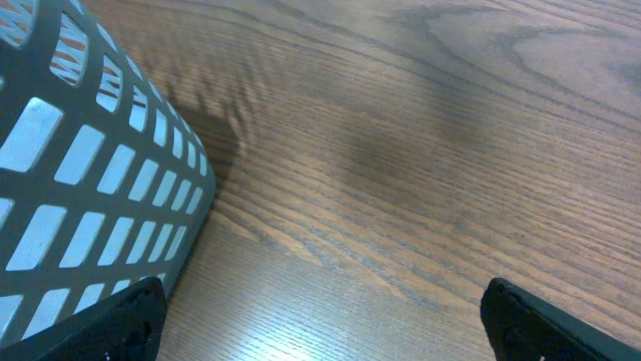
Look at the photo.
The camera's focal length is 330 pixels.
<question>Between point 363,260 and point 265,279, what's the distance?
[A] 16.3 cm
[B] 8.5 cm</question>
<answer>[B]</answer>
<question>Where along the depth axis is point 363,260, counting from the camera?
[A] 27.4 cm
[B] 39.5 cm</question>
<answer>[A]</answer>
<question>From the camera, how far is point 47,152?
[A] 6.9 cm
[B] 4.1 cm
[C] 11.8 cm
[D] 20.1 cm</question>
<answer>[C]</answer>
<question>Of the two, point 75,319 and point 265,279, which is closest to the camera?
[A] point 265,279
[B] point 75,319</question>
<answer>[B]</answer>
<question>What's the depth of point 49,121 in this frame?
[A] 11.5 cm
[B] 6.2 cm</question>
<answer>[A]</answer>
